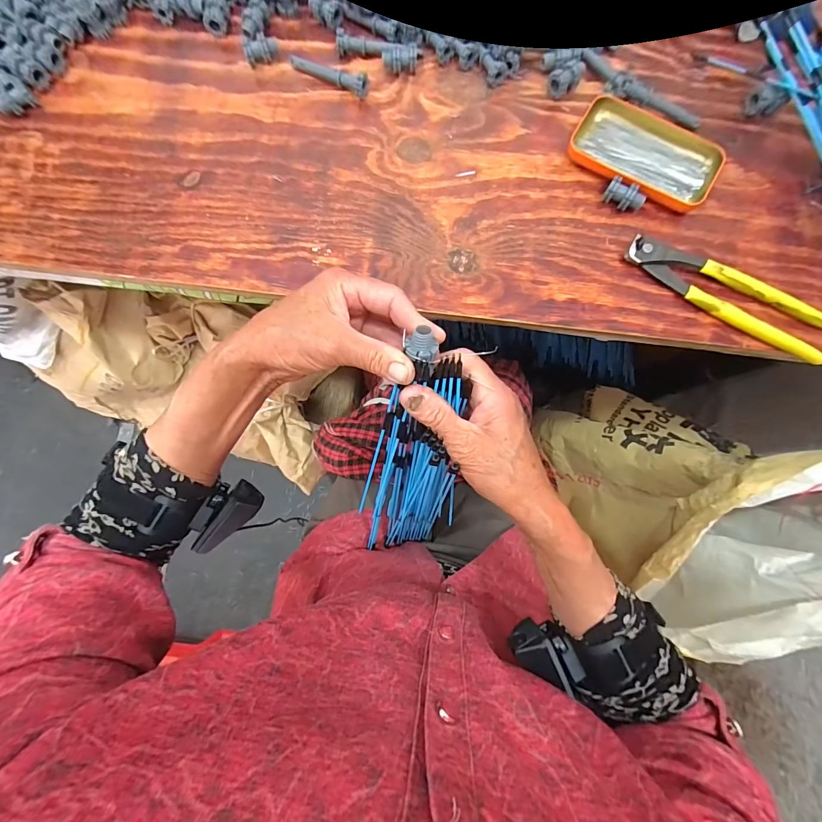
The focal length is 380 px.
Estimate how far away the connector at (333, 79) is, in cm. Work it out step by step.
Edge pixels: (289, 56), (367, 89)
Real size: about 9.4 cm
Size in pixels = sqrt((367 - 289)^2 + (89 - 56)^2) = 85 px
Depth = focal length * real size / size in pixels = 380 * 9.4 / 85 = 42.0 cm
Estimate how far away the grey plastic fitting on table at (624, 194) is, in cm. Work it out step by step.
Edge pixels: (606, 186), (642, 207)
Real size: about 4.1 cm
Size in pixels = sqrt((642 - 606)^2 + (207 - 186)^2) = 42 px
Depth = focal length * real size / size in pixels = 380 * 4.1 / 42 = 37.1 cm
